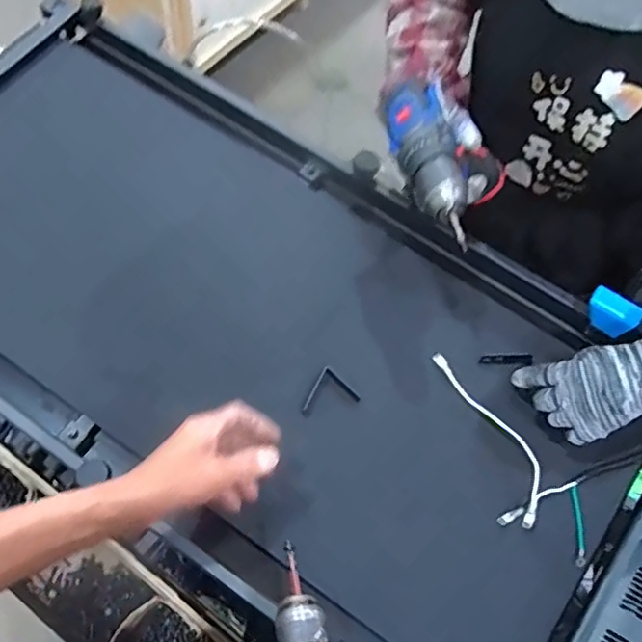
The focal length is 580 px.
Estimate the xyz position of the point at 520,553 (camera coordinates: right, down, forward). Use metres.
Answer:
(0.196, 0.232, 0.557)

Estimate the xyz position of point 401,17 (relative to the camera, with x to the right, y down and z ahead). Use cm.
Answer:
(8.9, -33.7, 76.6)

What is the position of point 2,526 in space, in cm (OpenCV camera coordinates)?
(-23.0, 14.9, 38.5)

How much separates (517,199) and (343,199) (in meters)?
0.209

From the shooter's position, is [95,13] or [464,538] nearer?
[464,538]

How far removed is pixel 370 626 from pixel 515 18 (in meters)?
0.633

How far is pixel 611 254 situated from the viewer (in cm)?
83.2

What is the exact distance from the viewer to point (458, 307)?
0.687 metres

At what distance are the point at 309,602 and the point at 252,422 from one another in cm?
17.4

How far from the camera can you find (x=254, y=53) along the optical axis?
7.072ft

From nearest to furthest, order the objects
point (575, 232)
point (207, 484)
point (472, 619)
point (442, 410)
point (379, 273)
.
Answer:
point (207, 484) < point (472, 619) < point (442, 410) < point (379, 273) < point (575, 232)

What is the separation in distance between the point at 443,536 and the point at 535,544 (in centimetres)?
8.7

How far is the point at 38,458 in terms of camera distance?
0.800 metres

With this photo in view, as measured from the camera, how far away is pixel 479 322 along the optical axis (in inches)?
26.69

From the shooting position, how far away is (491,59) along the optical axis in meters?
0.721

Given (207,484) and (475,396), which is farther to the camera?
(475,396)

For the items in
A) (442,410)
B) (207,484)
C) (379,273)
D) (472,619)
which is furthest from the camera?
(379,273)

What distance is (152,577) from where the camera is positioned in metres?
0.728

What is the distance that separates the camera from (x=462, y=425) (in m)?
0.614

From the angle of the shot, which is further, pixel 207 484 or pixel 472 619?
pixel 472 619

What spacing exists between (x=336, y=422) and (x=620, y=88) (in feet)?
1.361

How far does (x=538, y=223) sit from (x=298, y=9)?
1.900 metres

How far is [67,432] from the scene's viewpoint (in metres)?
0.572
